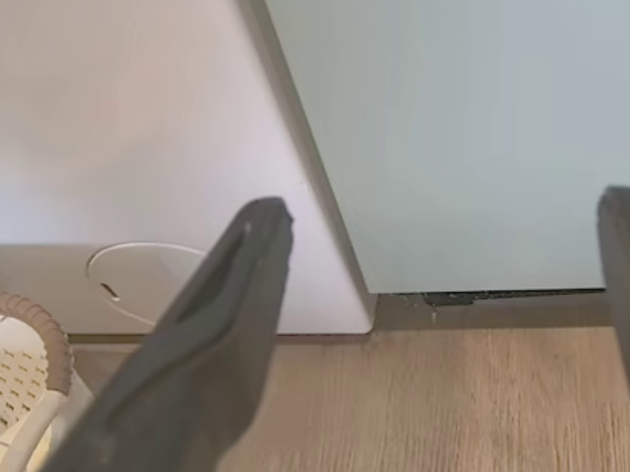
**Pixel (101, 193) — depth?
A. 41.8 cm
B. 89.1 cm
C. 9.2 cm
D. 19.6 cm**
A.

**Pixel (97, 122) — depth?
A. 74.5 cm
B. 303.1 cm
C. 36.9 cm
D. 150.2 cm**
C.

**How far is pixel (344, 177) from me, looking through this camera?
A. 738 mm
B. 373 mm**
B.

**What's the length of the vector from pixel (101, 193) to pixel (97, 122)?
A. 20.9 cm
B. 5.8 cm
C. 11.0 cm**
B.

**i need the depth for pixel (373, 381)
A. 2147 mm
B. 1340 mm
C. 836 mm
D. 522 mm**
D.

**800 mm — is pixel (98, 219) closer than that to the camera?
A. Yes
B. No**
A.

